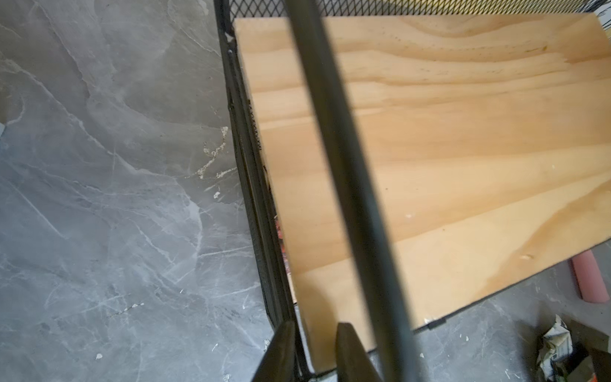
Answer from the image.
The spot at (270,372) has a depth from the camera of 6.7cm.
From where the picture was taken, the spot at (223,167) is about 27.0cm away.
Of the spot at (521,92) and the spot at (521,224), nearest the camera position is the spot at (521,224).
